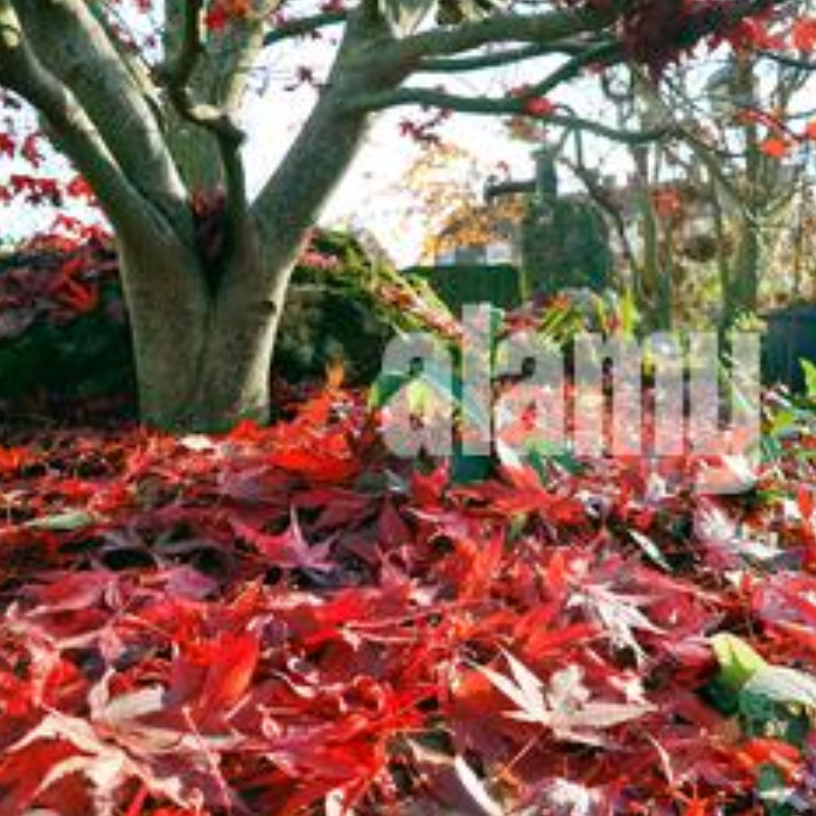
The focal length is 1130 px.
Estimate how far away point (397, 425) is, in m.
1.903
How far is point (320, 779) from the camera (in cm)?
124.4
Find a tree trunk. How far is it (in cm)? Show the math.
Pixel: (201, 341)
Endpoints: (194, 253), (208, 432)
Apparent size = sqrt((208 - 194)^2 + (432 - 253)^2) = 180 px
Actual size ≈ 38.5 cm
Distance = focal length * actual size / apparent size = 1130 * 38.5 / 180 = 241.7 cm
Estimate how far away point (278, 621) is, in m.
1.495
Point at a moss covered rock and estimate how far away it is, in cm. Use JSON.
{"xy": [85, 334], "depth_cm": 270.0}
